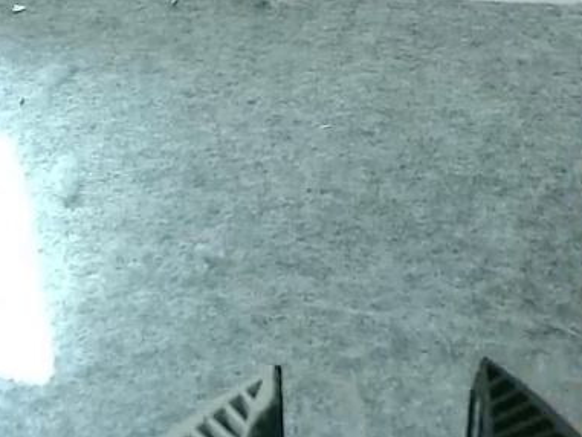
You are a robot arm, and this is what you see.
the spot at (66, 80) distance from lens:
41.6cm
the spot at (130, 375) distance from lens:
25.1cm
the spot at (138, 236) distance from lens:
30.8cm
the spot at (194, 298) distance from lens:
27.6cm
the spot at (462, 381) distance from lens:
22.9cm
the spot at (284, 297) distance from lens:
27.0cm
distance from camera to the spot at (301, 310):
26.3cm
measured distance the spot at (66, 80) to the spot at (462, 381):
29.5cm
